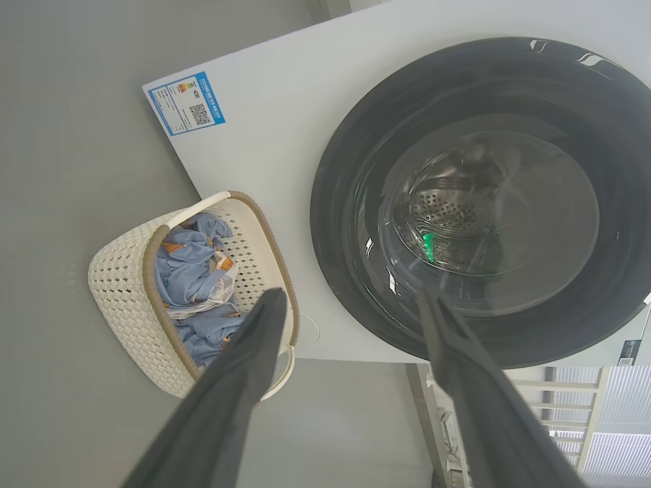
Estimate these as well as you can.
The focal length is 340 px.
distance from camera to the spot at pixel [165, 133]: 50.3 centimetres
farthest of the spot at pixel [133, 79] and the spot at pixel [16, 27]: the spot at pixel [133, 79]
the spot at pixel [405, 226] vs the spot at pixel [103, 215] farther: the spot at pixel [405, 226]
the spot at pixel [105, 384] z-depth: 42.9 centimetres
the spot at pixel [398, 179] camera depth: 44.4 centimetres
